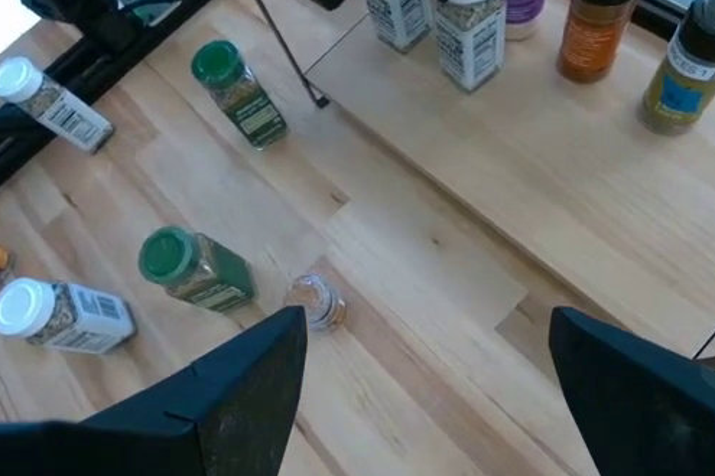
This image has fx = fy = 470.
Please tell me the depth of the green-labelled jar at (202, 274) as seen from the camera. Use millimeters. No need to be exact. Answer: 356
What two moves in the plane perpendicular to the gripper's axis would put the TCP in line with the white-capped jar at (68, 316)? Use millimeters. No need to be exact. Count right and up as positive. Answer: [-269, -130]
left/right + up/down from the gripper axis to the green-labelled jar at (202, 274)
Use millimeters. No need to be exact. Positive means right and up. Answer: [-151, -90]
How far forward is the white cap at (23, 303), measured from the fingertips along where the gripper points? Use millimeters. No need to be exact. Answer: 224
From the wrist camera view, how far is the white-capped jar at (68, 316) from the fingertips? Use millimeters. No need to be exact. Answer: 381
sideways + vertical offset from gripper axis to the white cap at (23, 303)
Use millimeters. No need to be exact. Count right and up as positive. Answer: [-292, -112]
